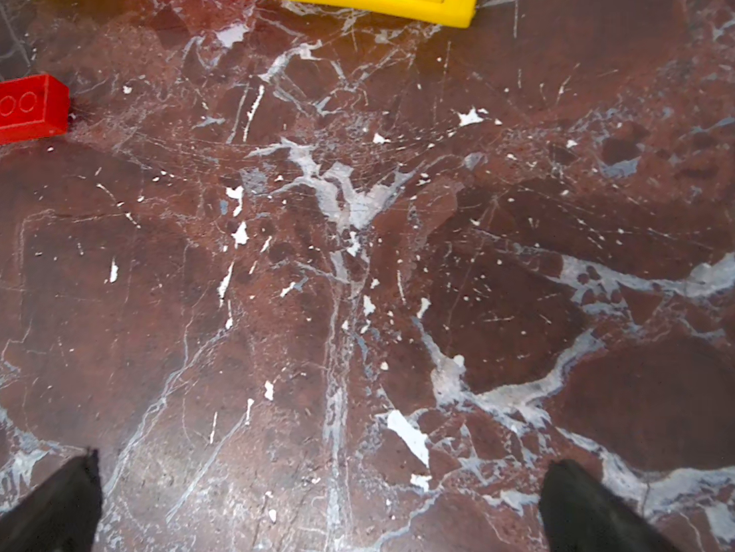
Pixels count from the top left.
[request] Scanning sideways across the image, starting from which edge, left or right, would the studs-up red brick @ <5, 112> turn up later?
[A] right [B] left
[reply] A
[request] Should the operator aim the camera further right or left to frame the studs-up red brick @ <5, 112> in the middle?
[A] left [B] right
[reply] A
